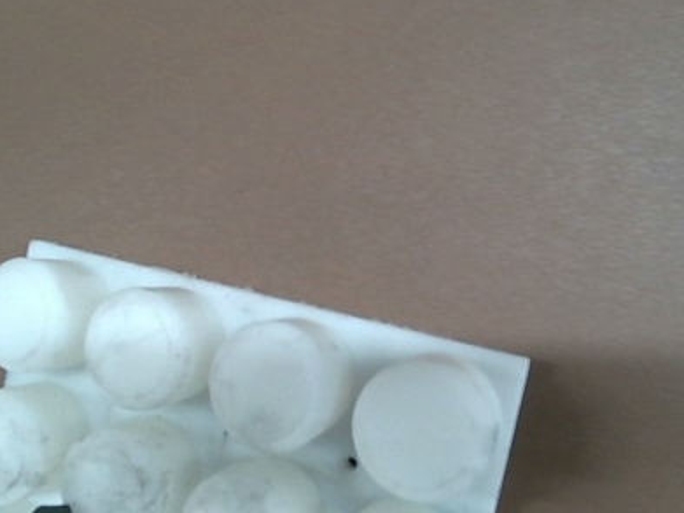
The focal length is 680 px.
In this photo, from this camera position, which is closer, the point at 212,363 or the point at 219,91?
the point at 212,363

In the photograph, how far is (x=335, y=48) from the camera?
16.1 centimetres

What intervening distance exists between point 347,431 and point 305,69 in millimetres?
85

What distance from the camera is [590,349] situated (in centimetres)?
14.0

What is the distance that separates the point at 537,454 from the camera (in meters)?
0.14

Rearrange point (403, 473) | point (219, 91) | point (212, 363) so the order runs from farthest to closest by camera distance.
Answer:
point (219, 91) > point (212, 363) > point (403, 473)

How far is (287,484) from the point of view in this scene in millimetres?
139

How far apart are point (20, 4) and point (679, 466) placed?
0.20m

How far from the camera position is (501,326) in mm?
146

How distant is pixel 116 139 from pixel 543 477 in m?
0.13

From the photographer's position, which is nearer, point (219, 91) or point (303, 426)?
point (303, 426)

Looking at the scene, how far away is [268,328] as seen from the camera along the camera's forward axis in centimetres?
13.9

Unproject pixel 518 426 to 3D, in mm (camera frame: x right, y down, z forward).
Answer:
(38, 36, 145)

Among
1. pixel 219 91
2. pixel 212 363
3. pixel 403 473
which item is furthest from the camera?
pixel 219 91

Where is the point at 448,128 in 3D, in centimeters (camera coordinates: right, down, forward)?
(2.3, -2.8, 15.2)

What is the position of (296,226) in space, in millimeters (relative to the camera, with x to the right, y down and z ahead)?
(-11, -7, 162)

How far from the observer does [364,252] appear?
0.513 feet

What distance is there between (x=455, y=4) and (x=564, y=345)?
7.8cm

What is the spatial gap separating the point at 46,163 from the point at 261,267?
2.81 inches

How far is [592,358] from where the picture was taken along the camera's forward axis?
0.14 m

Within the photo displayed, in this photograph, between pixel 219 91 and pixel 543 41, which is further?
pixel 219 91

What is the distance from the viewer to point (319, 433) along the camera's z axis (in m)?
0.14

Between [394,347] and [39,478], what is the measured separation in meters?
0.09
